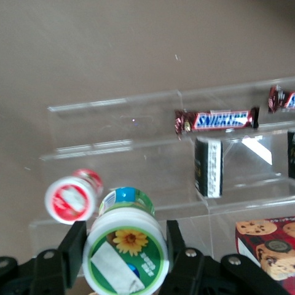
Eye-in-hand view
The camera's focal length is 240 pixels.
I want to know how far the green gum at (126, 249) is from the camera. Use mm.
139mm.
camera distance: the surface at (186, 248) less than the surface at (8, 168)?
Yes.
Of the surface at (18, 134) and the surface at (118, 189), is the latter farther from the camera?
No.
